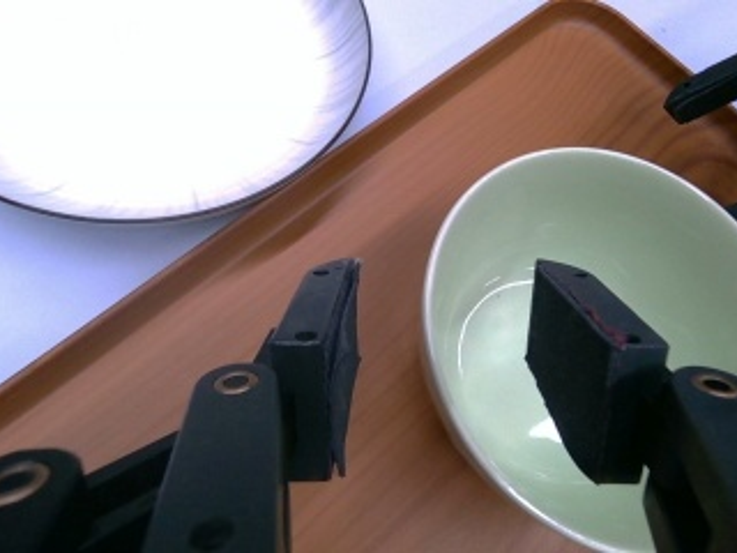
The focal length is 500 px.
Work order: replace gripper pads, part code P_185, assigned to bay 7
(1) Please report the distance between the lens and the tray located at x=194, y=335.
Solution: 18.7 cm
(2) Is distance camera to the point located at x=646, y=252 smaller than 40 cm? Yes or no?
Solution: Yes
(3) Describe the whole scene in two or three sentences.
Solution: A pale green bowl with a white rim sits on a brown tray, with a white, dark-rimmed dish beside the tray on a white surface. The black jaws of a gripper reach in from the bottom of the view, one on either side of the bowl's near edge. Part of another black object shows at the right edge.
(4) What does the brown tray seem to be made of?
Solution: It seems to be made of wood, or something with a wood-grain finish.
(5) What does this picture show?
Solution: It shows a black gripper with its open jaws around the edge of a light green bowl on a brown tray, next to a white dish with a dark rim.
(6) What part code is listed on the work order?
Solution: P_185
